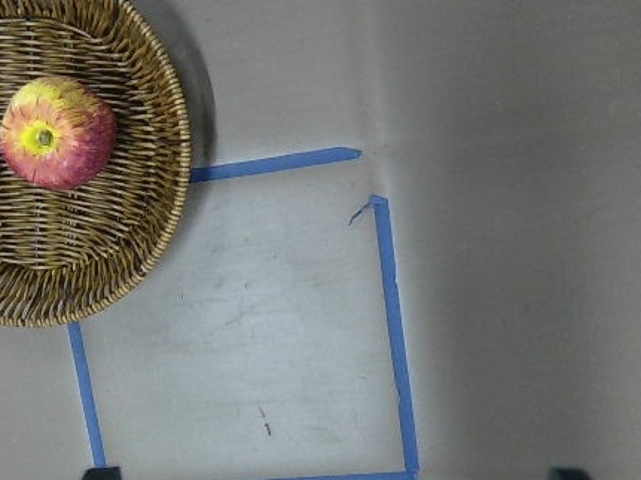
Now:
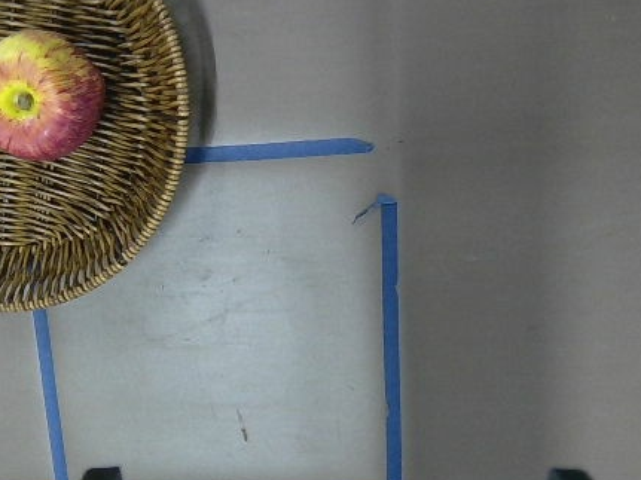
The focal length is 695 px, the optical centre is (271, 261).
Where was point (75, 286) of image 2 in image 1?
[101, 299]
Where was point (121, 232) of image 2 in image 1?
[139, 248]
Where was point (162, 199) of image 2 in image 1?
[172, 214]
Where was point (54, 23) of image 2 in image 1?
[68, 69]
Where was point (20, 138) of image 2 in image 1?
[43, 170]
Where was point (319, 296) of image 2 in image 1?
[324, 294]
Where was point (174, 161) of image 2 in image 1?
[180, 179]
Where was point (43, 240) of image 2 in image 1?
[72, 261]
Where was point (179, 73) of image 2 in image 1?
[178, 101]
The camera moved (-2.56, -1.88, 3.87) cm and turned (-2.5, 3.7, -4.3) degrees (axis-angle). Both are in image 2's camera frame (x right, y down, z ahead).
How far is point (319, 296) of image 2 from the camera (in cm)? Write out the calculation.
In image 1: (324, 294)
Lens distortion: small
Corrected for the turn = (324, 294) rotated by (2.5, -3.7, 4.3) degrees = (278, 266)
Parallax in x = 278 - 319 = -41 px
Pixels from centre = 278 - 271 = 7 px
Depth = (focal length * move right - pixels from centre * move ahead) / parallax = (695 * (-2.56) - 7 * 3.87) / (-41) = (-1779.2 - 27.09) / (-41) = -1806.29 / (-41) = 44.1 cm
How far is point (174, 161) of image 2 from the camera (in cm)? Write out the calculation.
In image 1: (180, 179)
Lens distortion: small
Corrected for the turn = (180, 179) rotated by (2.5, -3.7, 4.3) degrees = (141, 139)
Parallax in x = 141 - 174 = -33 px
Pixels from centre = 141 - 271 = -130 px
Depth = (focal length * move right - pixels from centre * move ahead) / parallax = (695 * (-2.56) - (-130) * 3.87) / (-33) = (-1779.2 - (-503.1)) / (-33) = -1276.1 / (-33) = 38.7 cm
